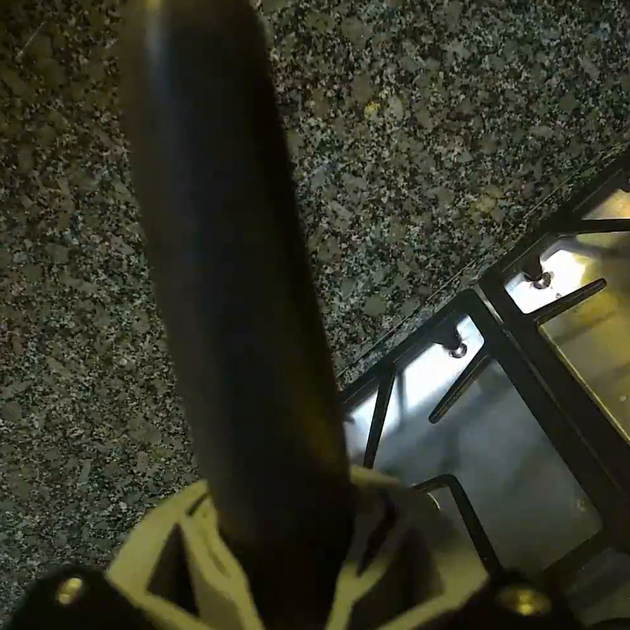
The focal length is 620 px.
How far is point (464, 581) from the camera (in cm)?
8.3
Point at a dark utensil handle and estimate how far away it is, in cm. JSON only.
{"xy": [199, 98], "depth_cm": 7.3}
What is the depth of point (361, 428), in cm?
48.7
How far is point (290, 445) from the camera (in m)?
0.087
